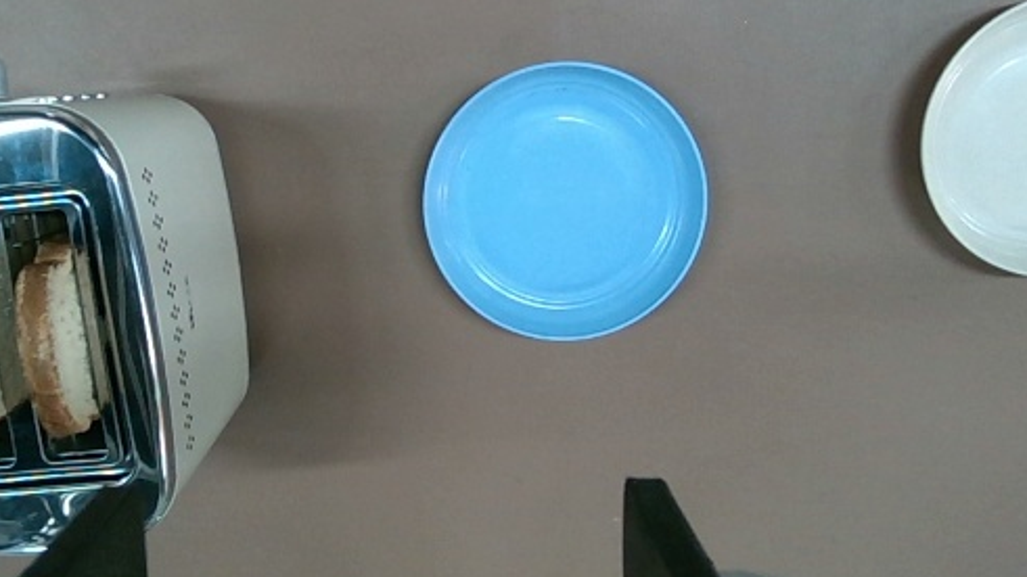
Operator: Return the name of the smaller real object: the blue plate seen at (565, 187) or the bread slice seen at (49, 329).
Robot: the bread slice
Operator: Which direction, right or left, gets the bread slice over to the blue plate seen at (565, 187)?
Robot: right
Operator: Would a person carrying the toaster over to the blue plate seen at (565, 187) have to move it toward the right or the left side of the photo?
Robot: right
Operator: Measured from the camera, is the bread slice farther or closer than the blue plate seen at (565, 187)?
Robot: closer
